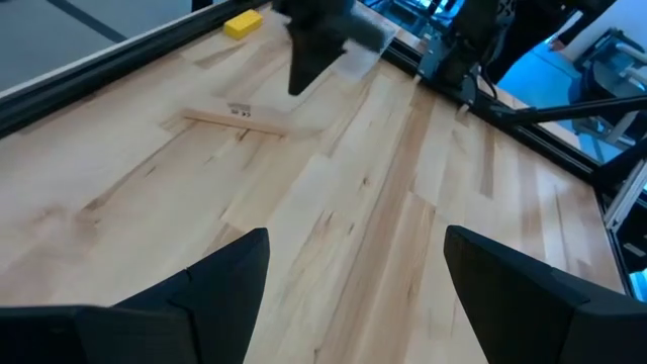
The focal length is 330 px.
* **fingertip plane to the pale wooden bar at (235, 120):** 29.8 cm
* **the pale wooden bar at (235, 120) left or right of hand:** left
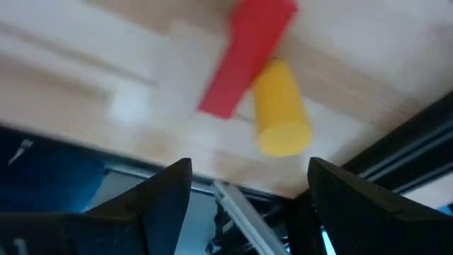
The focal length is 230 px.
* **fingertip plane to the red bar:** 5.3 cm
* **the yellow cylinder left or right of hand:** right
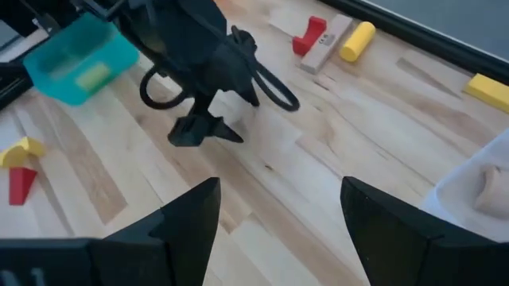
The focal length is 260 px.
* **fingertip plane to the pale block:** 16.3 cm
* **the pale block left or right of hand:** right
